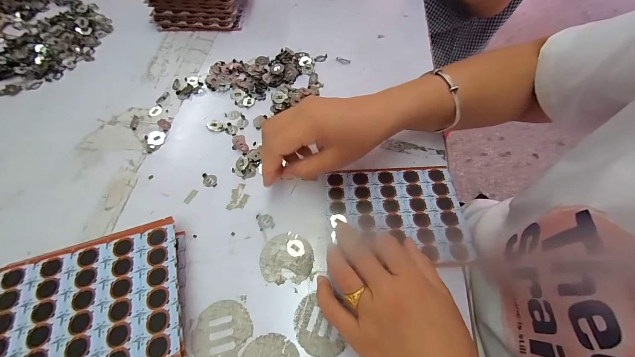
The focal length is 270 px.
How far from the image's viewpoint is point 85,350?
0.679 feet

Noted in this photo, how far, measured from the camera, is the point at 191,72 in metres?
0.42

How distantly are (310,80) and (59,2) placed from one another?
55.1 centimetres

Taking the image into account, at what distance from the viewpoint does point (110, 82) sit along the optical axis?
0.41 metres

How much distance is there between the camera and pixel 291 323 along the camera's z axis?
0.25 meters

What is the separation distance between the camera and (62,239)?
0.29m

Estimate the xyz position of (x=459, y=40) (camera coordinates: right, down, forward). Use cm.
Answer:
(38.5, -37.3, 72.7)

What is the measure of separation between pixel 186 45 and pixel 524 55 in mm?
493

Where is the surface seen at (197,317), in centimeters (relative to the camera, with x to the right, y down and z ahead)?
(-11.2, 13.0, 25.0)

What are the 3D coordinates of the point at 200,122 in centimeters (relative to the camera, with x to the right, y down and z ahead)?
(-16.0, -7.6, 36.8)

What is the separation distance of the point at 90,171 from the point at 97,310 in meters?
0.19

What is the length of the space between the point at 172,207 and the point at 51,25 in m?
0.45

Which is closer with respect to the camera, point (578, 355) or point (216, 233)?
point (578, 355)

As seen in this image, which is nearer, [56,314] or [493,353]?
[56,314]

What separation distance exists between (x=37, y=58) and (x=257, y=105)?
0.38 metres

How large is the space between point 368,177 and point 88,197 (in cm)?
33.0

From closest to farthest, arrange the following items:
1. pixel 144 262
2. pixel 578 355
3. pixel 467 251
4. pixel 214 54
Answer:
1. pixel 578 355
2. pixel 144 262
3. pixel 467 251
4. pixel 214 54

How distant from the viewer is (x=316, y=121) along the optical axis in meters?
0.24

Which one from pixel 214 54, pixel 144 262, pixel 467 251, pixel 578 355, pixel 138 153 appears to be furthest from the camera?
pixel 214 54

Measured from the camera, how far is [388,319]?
0.20 metres

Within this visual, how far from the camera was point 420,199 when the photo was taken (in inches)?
11.98

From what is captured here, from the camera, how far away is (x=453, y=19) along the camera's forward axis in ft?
2.24
